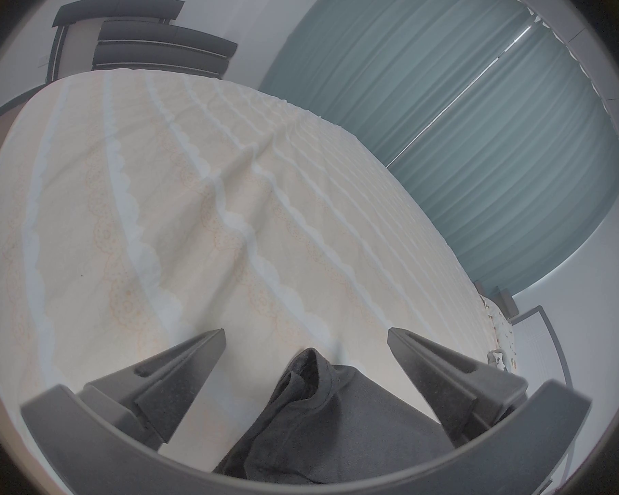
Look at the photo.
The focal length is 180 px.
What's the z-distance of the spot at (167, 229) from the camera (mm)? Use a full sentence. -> The distance between the lens and the spot at (167, 229) is 98 millimeters.
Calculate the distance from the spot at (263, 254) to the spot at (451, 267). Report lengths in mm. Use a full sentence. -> Between the spot at (263, 254) and the spot at (451, 267), the distance is 837 millimeters.
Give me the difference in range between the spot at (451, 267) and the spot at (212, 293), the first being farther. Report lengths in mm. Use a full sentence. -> Relative to the camera, the spot at (451, 267) is deeper than the spot at (212, 293) by 553 millimeters.
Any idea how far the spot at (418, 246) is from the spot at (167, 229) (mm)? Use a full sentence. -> The distance separating the spot at (418, 246) and the spot at (167, 229) is roughly 523 millimeters.
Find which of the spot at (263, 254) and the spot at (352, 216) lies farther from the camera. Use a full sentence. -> In terms of distance to the camera, between the spot at (263, 254) and the spot at (352, 216) the larger belongs to the spot at (352, 216).
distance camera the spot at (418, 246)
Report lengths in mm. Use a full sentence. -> The camera is separated from the spot at (418, 246) by 442 millimeters.
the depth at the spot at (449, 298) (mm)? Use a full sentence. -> From where the picture was taken, the spot at (449, 298) is about 402 millimeters away.
